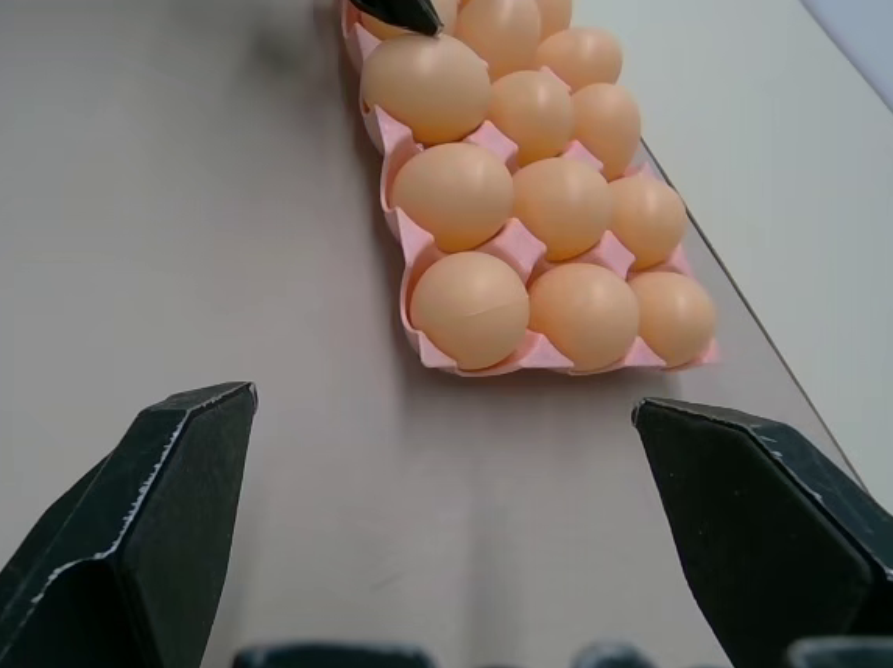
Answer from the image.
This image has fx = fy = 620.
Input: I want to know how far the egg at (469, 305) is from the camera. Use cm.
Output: 18.9cm.
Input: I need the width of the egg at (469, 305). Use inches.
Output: 1.5in.
